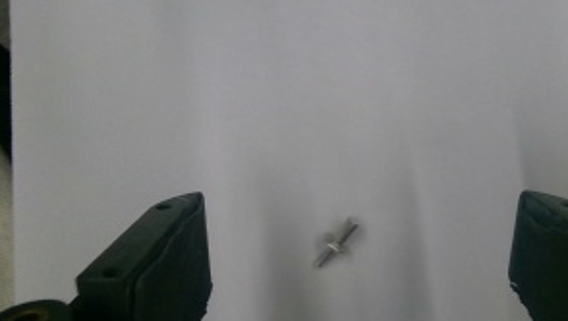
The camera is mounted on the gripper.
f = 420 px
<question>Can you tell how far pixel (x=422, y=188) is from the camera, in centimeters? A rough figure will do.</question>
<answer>13cm or so.</answer>
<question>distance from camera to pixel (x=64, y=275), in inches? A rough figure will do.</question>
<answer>Roughly 6in.</answer>
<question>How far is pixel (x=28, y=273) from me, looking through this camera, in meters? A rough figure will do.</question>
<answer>Looks like 0.14m.</answer>
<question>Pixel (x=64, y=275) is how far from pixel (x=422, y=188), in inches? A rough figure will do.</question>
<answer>5in</answer>
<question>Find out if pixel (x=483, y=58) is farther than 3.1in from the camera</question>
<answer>Yes</answer>
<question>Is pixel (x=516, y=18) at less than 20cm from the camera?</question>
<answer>Yes</answer>
